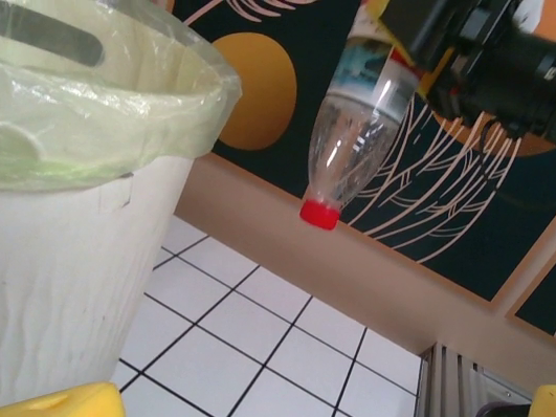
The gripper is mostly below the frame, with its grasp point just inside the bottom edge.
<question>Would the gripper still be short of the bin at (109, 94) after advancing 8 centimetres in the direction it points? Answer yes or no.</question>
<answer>yes</answer>
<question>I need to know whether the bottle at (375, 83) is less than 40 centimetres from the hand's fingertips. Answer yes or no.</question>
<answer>yes</answer>
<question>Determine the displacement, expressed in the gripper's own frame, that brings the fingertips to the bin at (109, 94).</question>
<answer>left by 3.8 inches, up by 2.1 inches and forward by 5.0 inches</answer>
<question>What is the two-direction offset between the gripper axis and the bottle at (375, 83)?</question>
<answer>right by 1.4 inches and up by 2.0 inches</answer>
